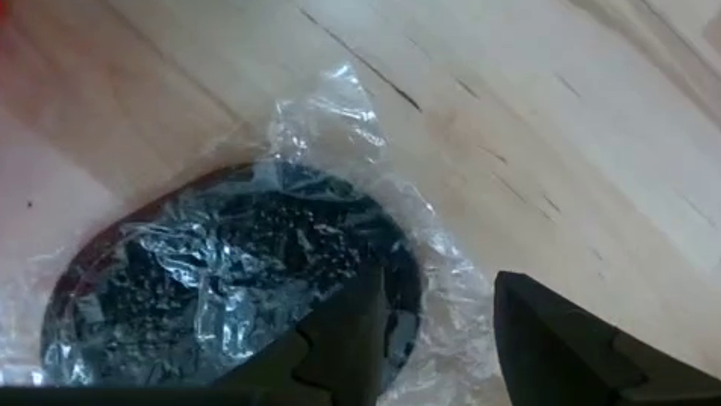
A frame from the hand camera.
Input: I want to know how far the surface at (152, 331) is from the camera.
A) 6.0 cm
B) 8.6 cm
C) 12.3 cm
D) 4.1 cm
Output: C) 12.3 cm
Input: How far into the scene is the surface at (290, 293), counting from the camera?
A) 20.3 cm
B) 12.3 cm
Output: B) 12.3 cm
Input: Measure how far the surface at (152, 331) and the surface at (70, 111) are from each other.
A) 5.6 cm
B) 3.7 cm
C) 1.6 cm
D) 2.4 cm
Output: A) 5.6 cm
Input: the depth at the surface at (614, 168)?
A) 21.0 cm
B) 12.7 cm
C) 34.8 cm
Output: B) 12.7 cm
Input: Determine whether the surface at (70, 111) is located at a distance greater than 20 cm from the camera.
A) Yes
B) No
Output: B) No
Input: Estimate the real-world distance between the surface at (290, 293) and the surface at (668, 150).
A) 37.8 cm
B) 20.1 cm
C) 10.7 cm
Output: C) 10.7 cm
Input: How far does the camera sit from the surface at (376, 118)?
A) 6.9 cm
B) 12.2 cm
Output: B) 12.2 cm
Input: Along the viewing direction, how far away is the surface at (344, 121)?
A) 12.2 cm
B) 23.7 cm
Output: A) 12.2 cm
